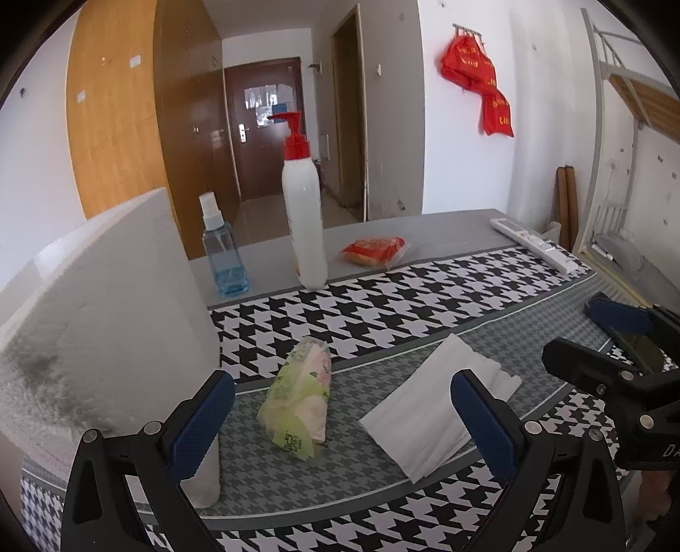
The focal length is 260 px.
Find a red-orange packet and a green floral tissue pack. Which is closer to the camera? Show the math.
Red-orange packet: at (374, 251), depth ~ 32.9 cm
Green floral tissue pack: at (300, 404), depth ~ 15.3 cm
Comparison: 15.3 < 32.9
Closer to the camera: green floral tissue pack
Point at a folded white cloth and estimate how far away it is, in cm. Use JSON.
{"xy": [438, 408], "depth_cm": 16.2}
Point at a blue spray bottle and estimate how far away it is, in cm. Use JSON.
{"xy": [221, 255], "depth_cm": 27.7}
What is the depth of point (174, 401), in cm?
11.5
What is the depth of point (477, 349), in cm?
21.6
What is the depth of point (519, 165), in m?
1.276
